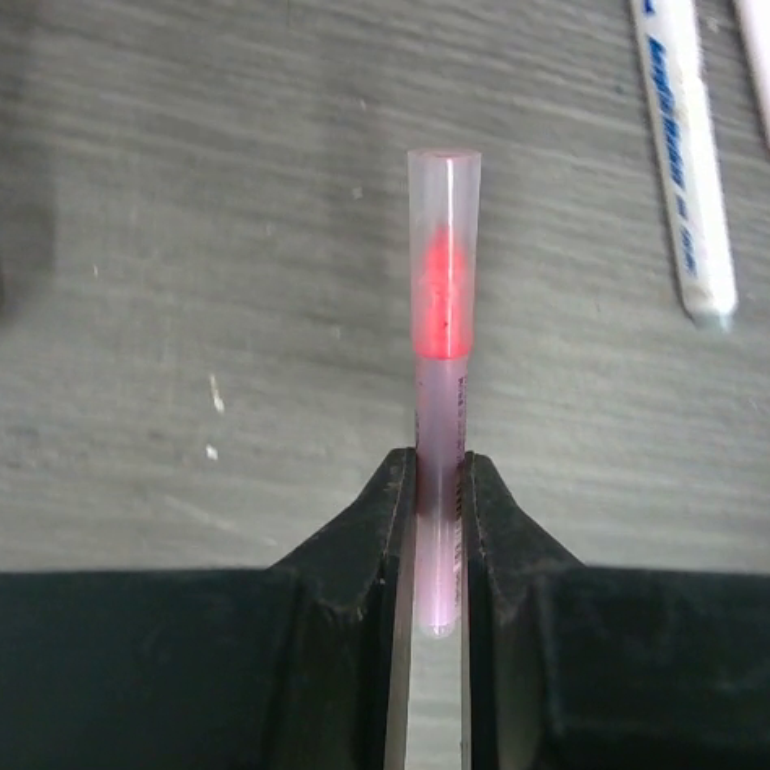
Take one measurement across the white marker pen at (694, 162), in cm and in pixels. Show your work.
Real span ≈ 1.2 cm
Edge pixels: (662, 167), (715, 159)
Span in pixels = √((715 - 662)² + (167 - 159)²) = 54 px
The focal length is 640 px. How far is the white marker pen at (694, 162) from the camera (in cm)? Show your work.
Depth = focal length × real span / span in pixels = 640 × 1.2 / 54 = 14.2 cm
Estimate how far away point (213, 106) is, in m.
0.139
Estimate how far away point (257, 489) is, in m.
0.178
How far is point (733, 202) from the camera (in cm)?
16.1
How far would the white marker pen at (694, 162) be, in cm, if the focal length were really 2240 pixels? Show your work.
Depth = focal length × real span / span in pixels = 2240 × 1.2 / 54 = 49.8 cm
